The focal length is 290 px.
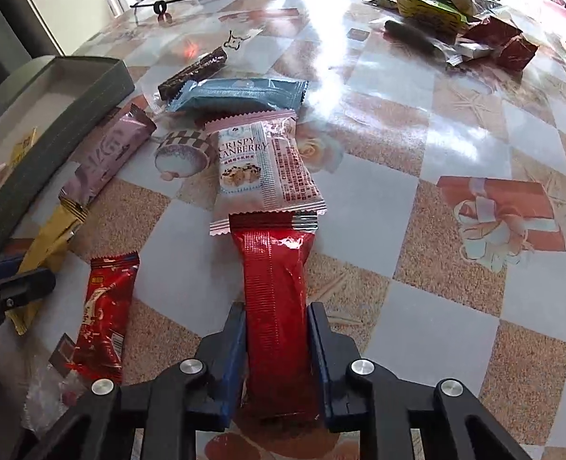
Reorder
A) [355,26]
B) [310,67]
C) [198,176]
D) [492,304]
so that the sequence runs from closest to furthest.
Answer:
[492,304] < [198,176] < [310,67] < [355,26]

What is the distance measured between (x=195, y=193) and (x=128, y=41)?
0.305 metres

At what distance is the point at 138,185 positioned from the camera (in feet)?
0.574

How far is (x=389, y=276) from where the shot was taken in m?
0.134

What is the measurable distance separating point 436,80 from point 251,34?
175 millimetres

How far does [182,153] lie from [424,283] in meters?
0.163

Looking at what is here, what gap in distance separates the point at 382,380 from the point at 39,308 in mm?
205

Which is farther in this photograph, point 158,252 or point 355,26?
point 355,26

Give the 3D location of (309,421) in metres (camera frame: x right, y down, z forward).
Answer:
(0.012, 0.084, 0.109)

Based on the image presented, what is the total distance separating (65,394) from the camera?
0.380ft

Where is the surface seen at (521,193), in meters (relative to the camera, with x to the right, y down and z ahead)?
(0.154, -0.024, 0.143)

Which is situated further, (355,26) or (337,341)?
(355,26)

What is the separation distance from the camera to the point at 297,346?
0.104m

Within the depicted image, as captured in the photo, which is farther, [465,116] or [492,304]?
[465,116]

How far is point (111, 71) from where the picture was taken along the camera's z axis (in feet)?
0.643

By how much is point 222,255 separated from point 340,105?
0.413 ft

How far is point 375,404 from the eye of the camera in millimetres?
62

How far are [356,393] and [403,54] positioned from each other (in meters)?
0.260

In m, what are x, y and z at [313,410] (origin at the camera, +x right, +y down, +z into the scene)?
(0.013, 0.072, 0.102)

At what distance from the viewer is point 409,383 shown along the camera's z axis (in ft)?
0.235

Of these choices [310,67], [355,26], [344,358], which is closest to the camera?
[344,358]

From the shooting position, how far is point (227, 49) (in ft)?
0.726

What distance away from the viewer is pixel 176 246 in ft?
0.499
